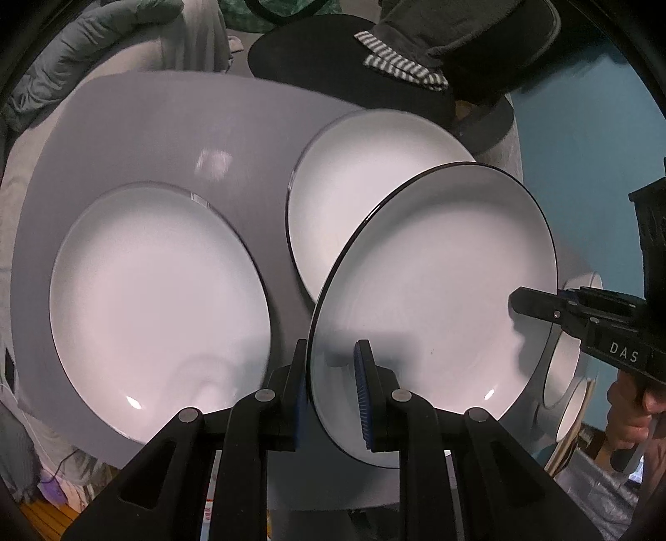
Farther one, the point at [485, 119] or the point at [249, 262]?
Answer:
point at [485, 119]
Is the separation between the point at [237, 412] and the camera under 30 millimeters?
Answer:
No.
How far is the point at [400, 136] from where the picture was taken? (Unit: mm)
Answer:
157
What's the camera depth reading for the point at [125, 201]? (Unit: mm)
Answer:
117
